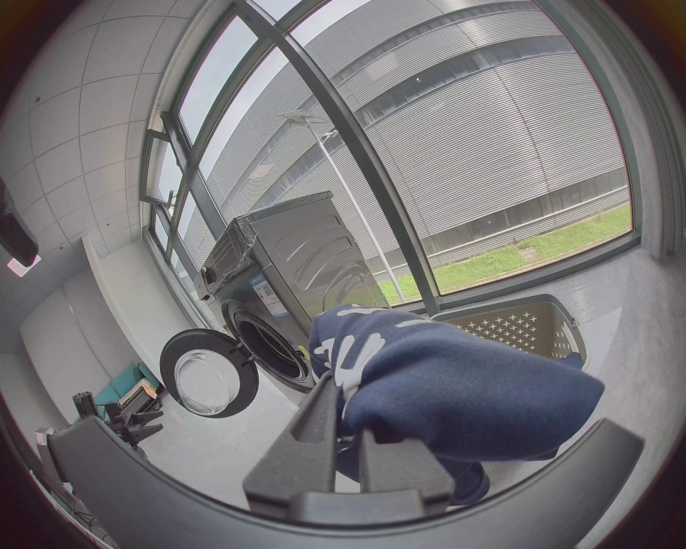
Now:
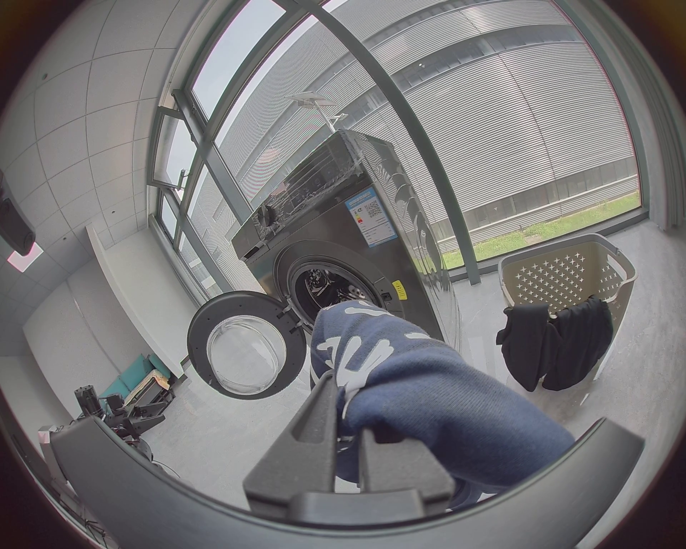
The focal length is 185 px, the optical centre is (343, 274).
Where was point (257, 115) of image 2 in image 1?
[232, 145]
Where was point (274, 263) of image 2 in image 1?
[221, 310]
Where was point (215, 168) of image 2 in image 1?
[198, 194]
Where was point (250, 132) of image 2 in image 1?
[227, 160]
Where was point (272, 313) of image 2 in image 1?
[226, 349]
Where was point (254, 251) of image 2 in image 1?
[207, 297]
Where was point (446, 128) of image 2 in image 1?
[404, 160]
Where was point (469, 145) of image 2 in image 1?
[430, 177]
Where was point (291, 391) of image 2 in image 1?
[257, 411]
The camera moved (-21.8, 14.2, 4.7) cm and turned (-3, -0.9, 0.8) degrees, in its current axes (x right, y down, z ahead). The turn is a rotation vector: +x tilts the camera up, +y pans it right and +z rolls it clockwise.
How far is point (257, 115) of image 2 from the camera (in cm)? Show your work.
Match in image 1: (232, 145)
Lens distortion: too large to triangulate
Depth ≈ 107.5 cm
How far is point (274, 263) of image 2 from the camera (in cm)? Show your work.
Match in image 1: (221, 310)
Lens distortion: too large to triangulate
Depth ≈ 58.6 cm
